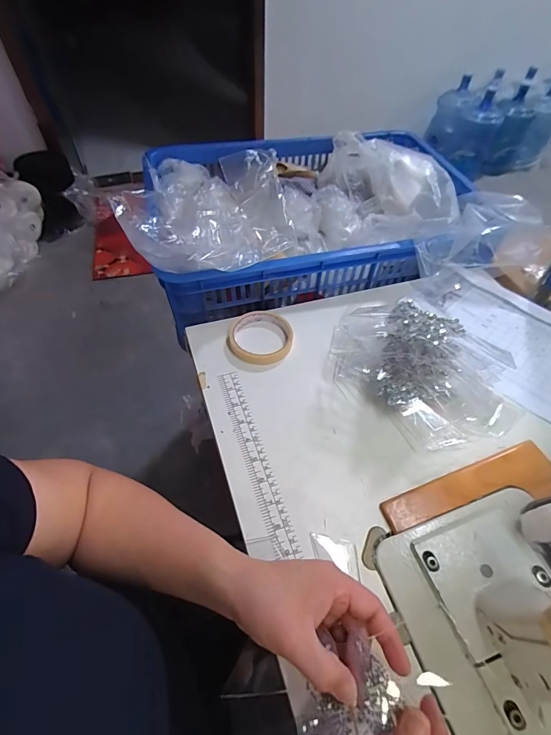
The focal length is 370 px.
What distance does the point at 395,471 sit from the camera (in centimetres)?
42.5

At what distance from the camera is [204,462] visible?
1.153 meters

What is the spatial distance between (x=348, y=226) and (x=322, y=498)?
1.523ft

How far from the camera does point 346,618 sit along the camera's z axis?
10.93 inches

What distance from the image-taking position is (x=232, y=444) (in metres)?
0.435

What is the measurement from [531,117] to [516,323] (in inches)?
90.12

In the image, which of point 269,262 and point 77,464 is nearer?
point 77,464

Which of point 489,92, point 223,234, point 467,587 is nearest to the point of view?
point 467,587

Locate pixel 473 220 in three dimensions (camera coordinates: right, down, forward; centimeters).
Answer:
(31.1, -23.2, 58.8)

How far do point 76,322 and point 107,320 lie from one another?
0.408ft

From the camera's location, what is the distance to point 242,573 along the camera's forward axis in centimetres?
27.9

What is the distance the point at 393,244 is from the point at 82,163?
207.7 centimetres

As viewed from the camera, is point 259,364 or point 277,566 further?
point 259,364

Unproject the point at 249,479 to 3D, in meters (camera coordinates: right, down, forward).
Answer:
(-0.029, 0.122, 0.409)

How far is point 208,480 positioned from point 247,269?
79.2 cm

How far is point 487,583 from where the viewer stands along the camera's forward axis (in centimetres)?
33.6

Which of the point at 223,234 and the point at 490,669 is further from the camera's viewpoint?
the point at 223,234

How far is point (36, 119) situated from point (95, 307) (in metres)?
0.991

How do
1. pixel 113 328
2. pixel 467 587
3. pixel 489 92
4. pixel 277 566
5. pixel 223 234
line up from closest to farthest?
pixel 277 566, pixel 467 587, pixel 223 234, pixel 113 328, pixel 489 92

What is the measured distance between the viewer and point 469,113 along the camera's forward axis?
6.875ft

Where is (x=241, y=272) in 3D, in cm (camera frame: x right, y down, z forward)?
(-4.9, -13.6, 53.1)

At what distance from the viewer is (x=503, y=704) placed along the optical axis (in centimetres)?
29.2

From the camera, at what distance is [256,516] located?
0.385m
